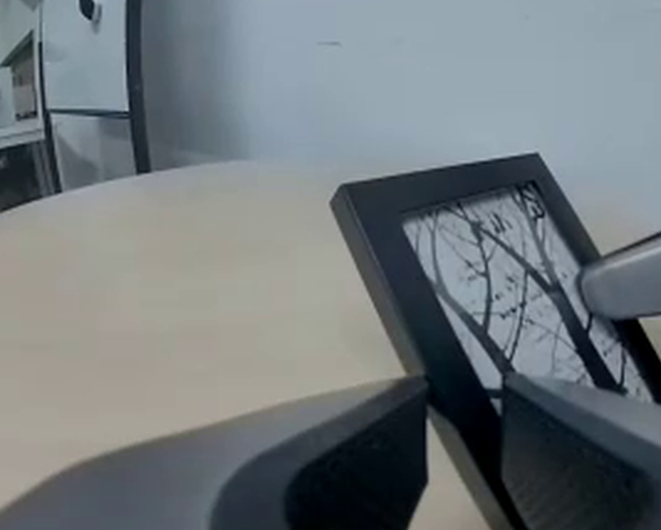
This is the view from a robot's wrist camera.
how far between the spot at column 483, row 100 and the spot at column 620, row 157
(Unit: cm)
27
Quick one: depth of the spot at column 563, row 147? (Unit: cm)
52
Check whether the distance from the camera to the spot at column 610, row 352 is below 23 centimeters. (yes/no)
yes
